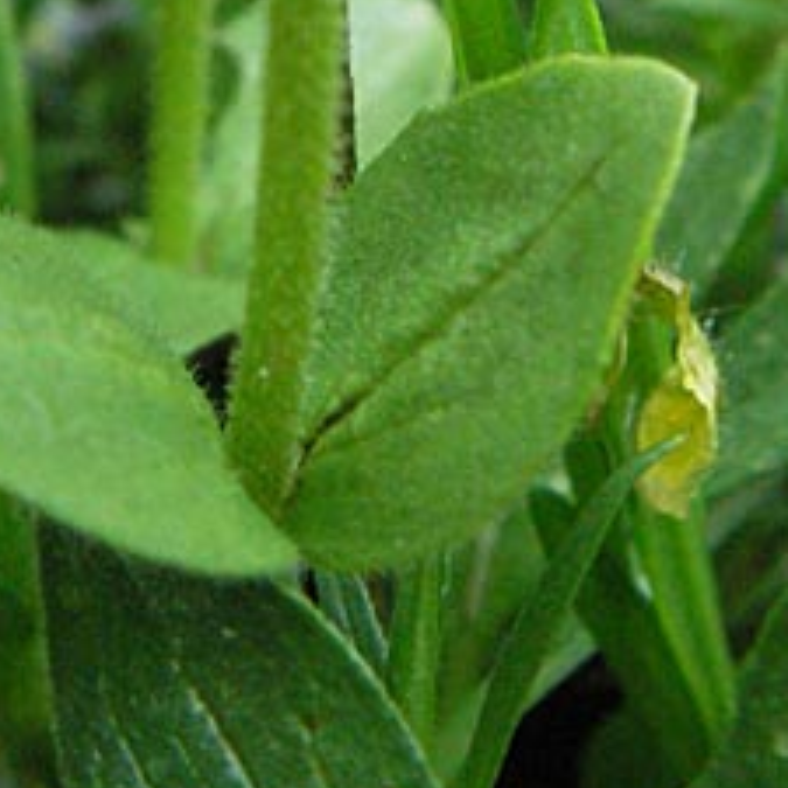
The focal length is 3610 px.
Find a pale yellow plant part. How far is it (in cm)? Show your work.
Pixel: (677, 404)
Edge pixels: (677, 278), (681, 520)
Apparent size = sqrt((681 - 677)**2 + (520 - 278)**2) = 242 px
Real size ~ 1.1 cm
Distance = focal length * real size / apparent size = 3610 * 1.1 / 242 = 16.4 cm
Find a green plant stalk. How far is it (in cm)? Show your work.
Pixel: (681, 569)
Edge pixels: (639, 323), (716, 744)
Apparent size = sqrt((716 - 639)**2 + (744 - 323)**2) = 428 px
Real size ~ 2.1 cm
Distance = focal length * real size / apparent size = 3610 * 2.1 / 428 = 17.7 cm
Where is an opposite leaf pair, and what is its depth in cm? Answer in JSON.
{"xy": [394, 341], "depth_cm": 15.9}
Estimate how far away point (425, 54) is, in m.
0.223
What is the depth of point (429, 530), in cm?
15.2
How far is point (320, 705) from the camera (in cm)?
15.4
